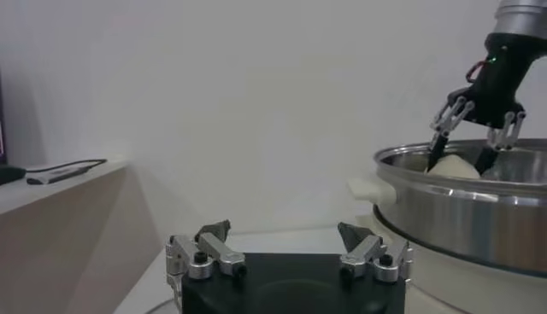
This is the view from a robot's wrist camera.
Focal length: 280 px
From where the picture was taken, the surface at (325, 152) is about 26 in away.
The camera sees the surface at (284, 217) at a depth of 27 in.
From the viewpoint of this photo, the surface at (206, 167) is 27 in away.
Measured point to point, the surface at (325, 152) and the surface at (44, 15) are 27 in apart.
From the lens, the surface at (149, 238) is about 28 in away.
The depth of the surface at (237, 82) is 25 in.
The surface at (149, 238) and the surface at (237, 82) sit about 18 in from each other.
